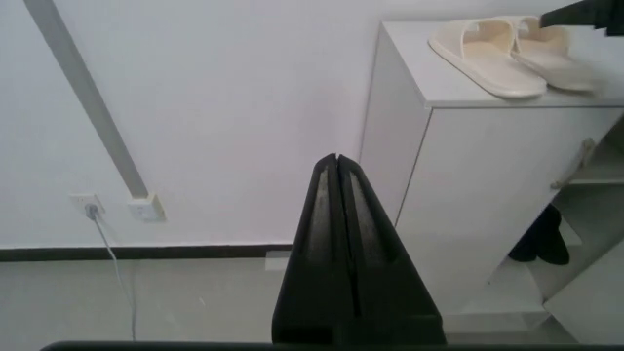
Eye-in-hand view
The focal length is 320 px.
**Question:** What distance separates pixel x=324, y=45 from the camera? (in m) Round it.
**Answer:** 0.63m

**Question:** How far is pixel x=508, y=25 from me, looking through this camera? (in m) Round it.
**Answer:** 0.43m

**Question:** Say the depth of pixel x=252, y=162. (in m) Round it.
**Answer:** 0.82m

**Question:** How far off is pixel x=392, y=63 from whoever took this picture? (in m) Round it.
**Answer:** 0.52m

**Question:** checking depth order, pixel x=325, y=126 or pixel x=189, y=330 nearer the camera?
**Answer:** pixel x=325, y=126

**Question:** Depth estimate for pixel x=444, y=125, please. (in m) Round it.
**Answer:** 0.40m

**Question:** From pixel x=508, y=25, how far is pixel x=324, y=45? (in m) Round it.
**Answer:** 0.32m

